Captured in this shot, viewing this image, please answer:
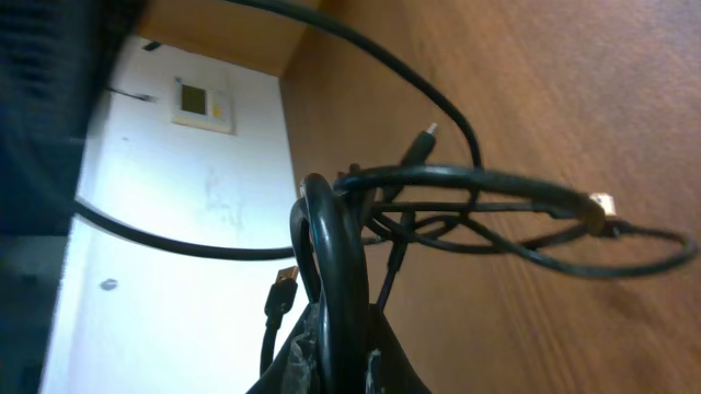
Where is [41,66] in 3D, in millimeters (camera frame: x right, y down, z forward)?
(-102, -43, 116)

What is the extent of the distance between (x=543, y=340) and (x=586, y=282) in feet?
0.221

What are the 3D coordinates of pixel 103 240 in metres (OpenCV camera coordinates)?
(-0.382, 0.066, 0.543)

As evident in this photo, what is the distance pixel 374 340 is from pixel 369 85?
0.577 meters

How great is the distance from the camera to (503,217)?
14.64 inches

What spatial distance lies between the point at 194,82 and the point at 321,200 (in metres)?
0.840

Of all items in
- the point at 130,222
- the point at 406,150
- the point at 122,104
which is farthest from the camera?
the point at 122,104

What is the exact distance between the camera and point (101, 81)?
12.2 centimetres

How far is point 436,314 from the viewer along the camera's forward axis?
43.1 cm

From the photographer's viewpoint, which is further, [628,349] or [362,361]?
[628,349]

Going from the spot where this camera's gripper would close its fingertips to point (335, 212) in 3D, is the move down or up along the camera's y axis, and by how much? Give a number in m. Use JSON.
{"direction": "up", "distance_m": 0.030}

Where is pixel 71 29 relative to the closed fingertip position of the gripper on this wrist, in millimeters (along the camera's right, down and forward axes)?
(-87, -87, 15)

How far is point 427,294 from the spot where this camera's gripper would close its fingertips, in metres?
0.374

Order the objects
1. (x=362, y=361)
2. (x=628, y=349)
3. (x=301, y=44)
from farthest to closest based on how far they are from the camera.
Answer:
1. (x=301, y=44)
2. (x=628, y=349)
3. (x=362, y=361)

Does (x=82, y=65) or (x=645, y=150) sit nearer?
(x=82, y=65)

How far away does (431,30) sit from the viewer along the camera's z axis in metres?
0.494

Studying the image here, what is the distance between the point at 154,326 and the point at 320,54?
0.610 m

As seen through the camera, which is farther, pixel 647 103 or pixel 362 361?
pixel 647 103

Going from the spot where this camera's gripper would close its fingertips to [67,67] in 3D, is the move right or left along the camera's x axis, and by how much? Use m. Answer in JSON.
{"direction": "left", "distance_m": 0.093}

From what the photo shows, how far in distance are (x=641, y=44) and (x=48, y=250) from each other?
6.095 feet

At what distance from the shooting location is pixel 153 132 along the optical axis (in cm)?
68.6

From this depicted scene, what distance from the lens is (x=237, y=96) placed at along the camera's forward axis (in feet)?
2.803

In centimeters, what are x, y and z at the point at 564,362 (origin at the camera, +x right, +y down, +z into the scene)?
(18.6, 14.4, 30.7)

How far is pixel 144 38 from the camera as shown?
80.4 cm

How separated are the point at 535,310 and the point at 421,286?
0.149 meters

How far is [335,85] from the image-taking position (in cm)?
70.5

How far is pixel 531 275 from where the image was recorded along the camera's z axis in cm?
33.9
